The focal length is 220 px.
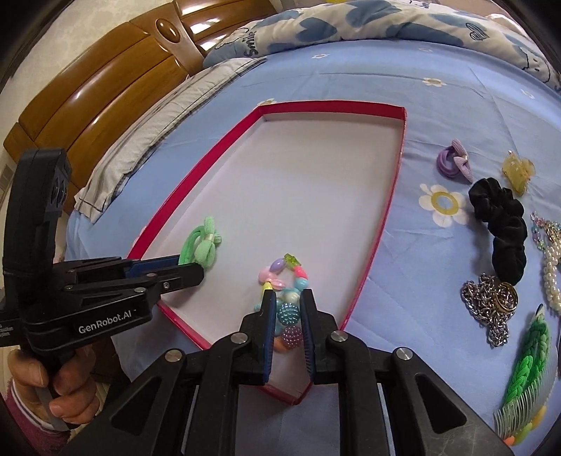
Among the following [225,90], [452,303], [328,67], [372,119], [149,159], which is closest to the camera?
[452,303]

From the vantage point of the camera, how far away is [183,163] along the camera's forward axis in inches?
12.59

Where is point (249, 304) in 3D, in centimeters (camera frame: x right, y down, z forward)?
(-2.6, 4.6, 15.0)

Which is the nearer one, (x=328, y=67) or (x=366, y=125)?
(x=366, y=125)

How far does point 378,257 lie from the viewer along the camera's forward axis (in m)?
0.139

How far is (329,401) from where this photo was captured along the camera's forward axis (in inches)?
3.84

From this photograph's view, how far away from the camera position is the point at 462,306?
99 millimetres

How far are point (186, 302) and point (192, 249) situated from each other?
0.046m

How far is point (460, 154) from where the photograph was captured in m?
0.144

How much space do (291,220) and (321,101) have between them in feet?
0.581

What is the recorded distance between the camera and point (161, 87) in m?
0.661

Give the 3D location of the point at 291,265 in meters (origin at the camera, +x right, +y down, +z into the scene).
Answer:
(0.004, 0.017, 0.151)

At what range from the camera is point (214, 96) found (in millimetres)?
507

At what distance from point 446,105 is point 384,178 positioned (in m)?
0.202

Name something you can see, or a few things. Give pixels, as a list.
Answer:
- bead bracelet (286,280)

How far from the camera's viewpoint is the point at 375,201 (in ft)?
0.533

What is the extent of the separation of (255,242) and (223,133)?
0.814 ft

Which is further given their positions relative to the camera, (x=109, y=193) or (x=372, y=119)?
(x=109, y=193)
